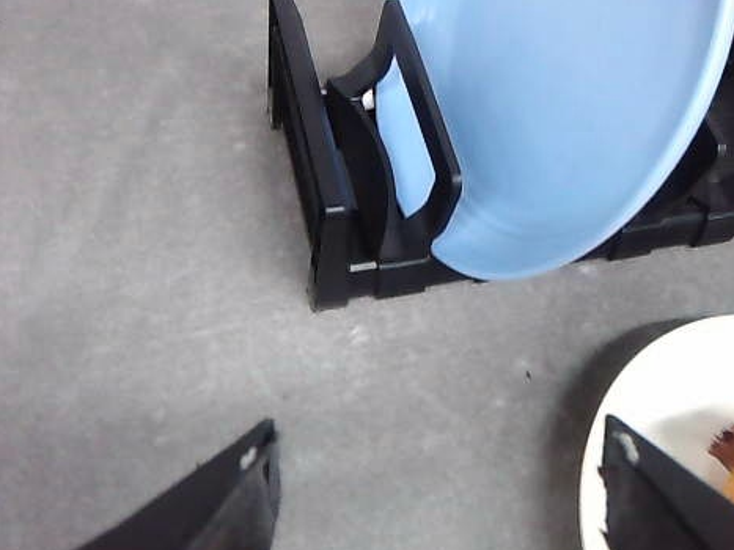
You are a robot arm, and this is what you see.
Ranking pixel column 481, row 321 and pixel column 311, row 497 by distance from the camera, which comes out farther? pixel column 481, row 321
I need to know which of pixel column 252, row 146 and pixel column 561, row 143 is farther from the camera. pixel column 252, row 146
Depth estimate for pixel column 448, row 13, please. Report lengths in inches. 13.8 inches
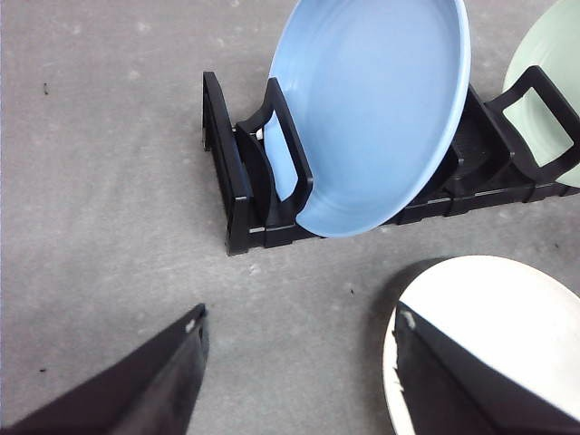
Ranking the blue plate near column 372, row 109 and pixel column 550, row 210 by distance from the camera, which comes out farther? pixel column 550, row 210
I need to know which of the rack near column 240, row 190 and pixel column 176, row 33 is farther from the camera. pixel column 176, row 33
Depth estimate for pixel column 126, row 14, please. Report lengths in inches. 17.7 inches
